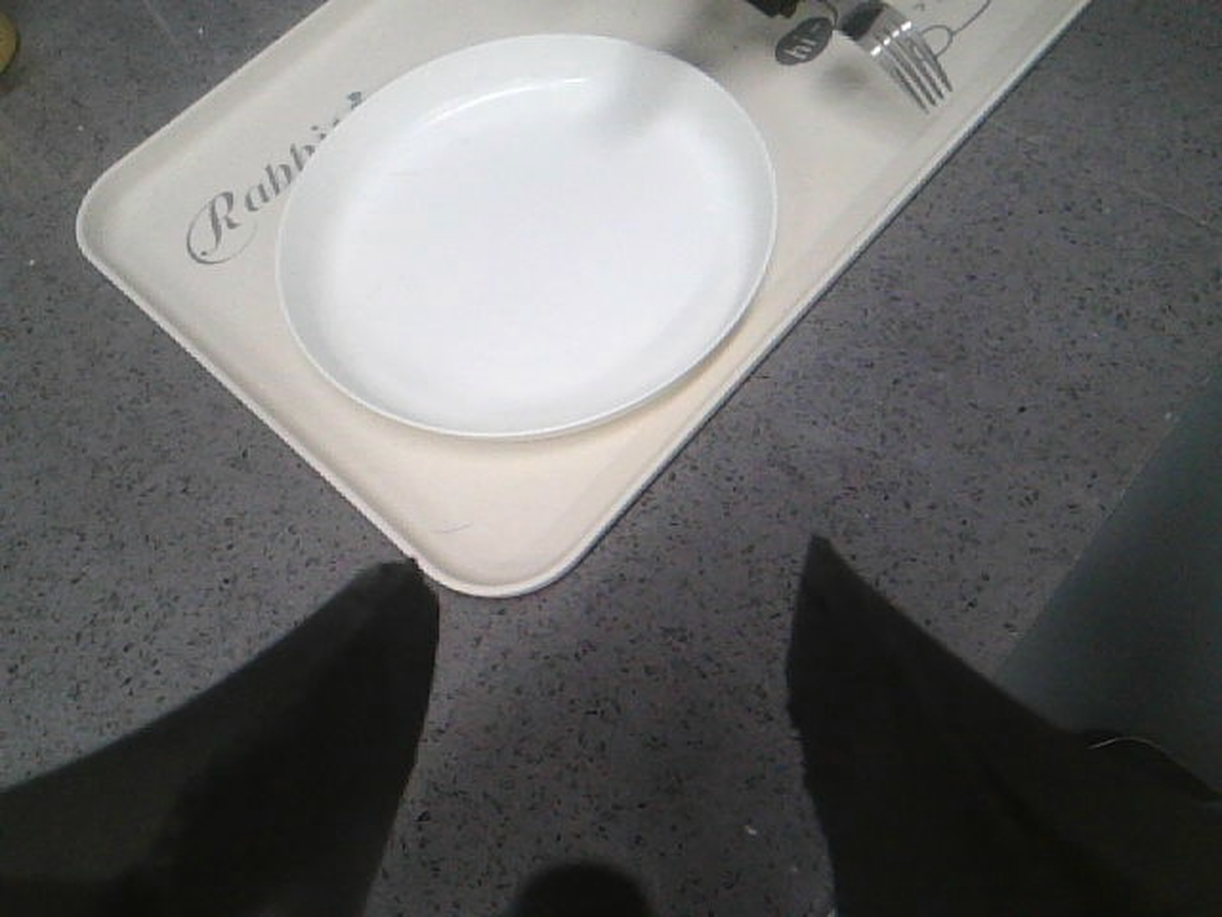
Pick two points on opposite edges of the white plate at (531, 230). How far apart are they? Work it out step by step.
Actual size ≈ 18.3 cm
Opposite edges: (281, 235), (772, 235)
Apparent size = 772 − 281 = 491 px
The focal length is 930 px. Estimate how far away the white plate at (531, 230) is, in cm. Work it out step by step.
Distance from the camera = focal length × actual size / apparent size = 930 × 18.3 / 491 = 34.7 cm
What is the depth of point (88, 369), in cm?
36.1
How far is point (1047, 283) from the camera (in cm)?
32.8
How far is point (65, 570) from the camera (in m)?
0.321
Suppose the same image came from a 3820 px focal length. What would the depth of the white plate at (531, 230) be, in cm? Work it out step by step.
Distance from the camera = focal length × actual size / apparent size = 3820 × 18.3 / 491 = 142.4 cm
